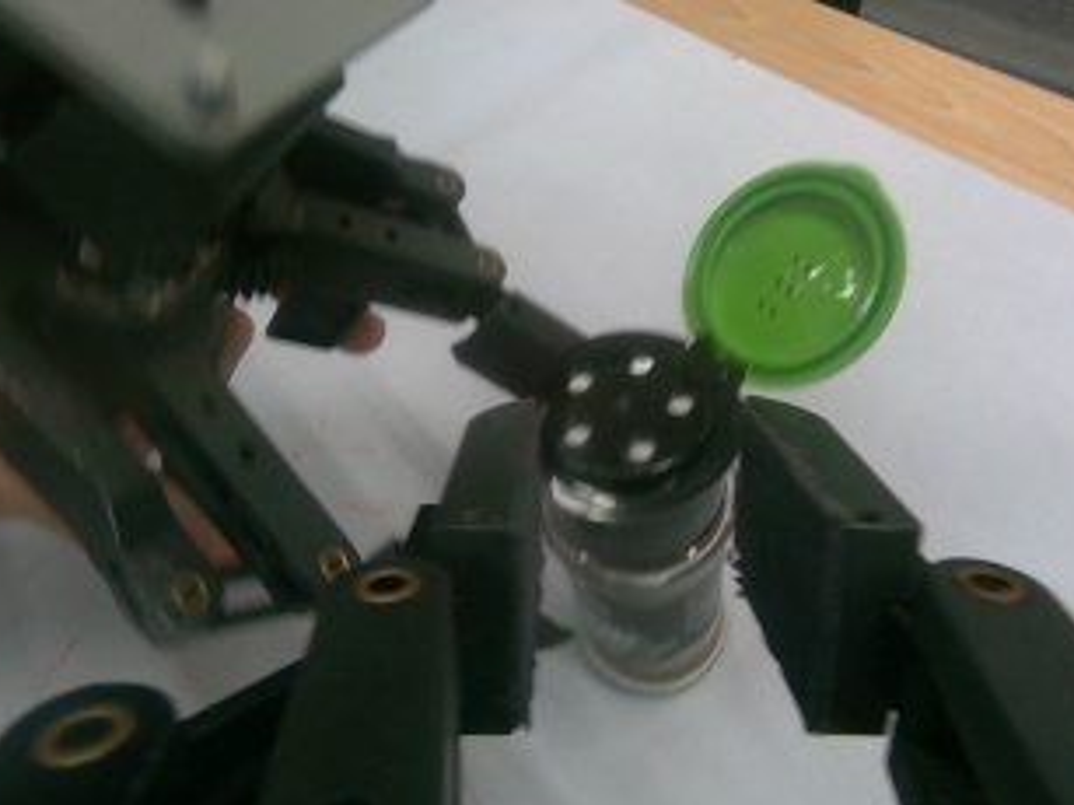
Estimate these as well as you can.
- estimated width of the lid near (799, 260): 37 millimetres
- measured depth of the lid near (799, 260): 133 millimetres
